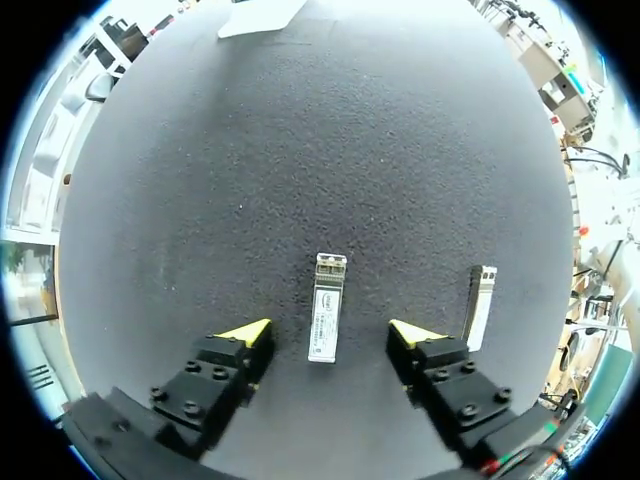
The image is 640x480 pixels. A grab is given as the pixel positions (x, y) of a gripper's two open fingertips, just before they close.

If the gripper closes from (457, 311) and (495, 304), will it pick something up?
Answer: Yes

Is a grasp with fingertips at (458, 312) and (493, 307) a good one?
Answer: Yes

